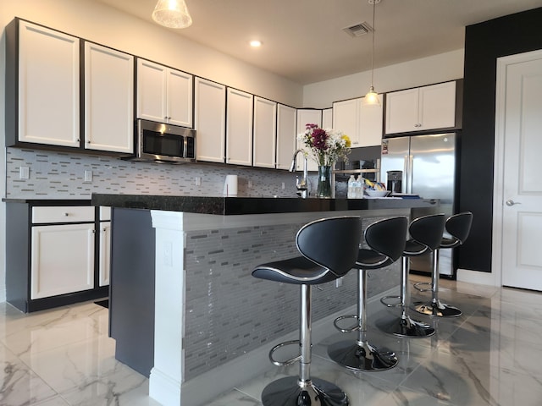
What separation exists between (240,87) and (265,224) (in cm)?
363

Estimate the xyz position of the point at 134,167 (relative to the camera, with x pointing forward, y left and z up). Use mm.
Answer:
(3873, 1530, 403)

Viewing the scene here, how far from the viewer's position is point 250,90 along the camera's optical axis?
204 inches

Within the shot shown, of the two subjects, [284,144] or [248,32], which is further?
[284,144]

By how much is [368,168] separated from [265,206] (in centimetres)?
390

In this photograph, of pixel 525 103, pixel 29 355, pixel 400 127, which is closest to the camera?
pixel 29 355

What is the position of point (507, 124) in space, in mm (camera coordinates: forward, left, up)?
(3758, -2570, 851)

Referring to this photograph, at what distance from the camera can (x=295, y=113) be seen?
5598 millimetres

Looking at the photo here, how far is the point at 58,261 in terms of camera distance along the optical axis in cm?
290

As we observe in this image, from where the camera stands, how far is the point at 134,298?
184cm

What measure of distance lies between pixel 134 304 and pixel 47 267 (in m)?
1.49

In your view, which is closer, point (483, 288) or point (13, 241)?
point (13, 241)

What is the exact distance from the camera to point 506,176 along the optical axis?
3.77 m

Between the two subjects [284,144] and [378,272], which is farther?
[284,144]

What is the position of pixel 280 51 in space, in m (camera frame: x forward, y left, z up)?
(4.68, -0.13, 2.06)

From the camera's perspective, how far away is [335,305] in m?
2.51

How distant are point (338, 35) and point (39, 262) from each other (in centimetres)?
391

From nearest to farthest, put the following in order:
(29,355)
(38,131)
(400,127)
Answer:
(29,355) < (38,131) < (400,127)

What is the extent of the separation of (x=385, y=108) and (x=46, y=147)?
4.11 m

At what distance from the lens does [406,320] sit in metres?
2.50

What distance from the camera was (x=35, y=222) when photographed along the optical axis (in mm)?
2752

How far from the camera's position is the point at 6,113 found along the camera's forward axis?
296 cm

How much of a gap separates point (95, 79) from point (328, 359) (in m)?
3.12
